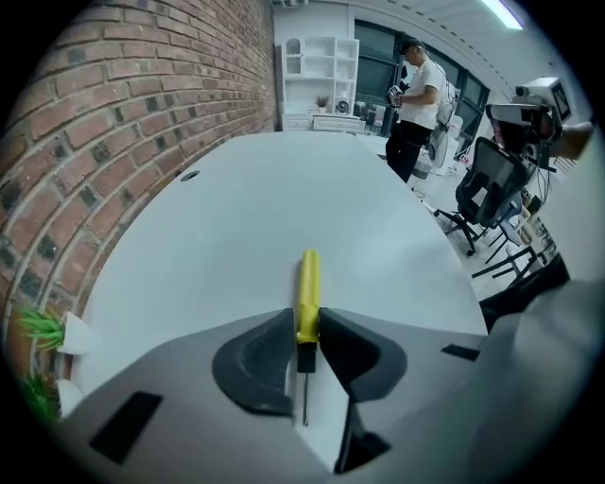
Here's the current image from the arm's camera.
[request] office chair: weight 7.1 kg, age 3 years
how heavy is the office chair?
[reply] 7.1 kg
[request] Give the depth of the spot at <245, 251> relative to the camera.
[reply] The camera sees the spot at <245, 251> at a depth of 5.9in.
[request] How far from the camera would you say the screwdriver near <309, 285> is?
[reply] From the lens, the screwdriver near <309, 285> is about 4.8in away.
[request] What's the distance to the spot at <367, 290> from the camera position?
[reply] From the lens, the spot at <367, 290> is about 4.8in away.
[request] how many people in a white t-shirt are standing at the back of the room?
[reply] just one
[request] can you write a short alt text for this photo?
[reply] a gripper holds a yellow-handled screwdriver over a white table beside a brick wall.
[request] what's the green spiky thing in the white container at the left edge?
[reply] a potted plant
[request] How far off is the spot at <300, 197> from whoever took this picture?
[reply] Along the camera's viewing axis, the spot at <300, 197> is 8.4in out.
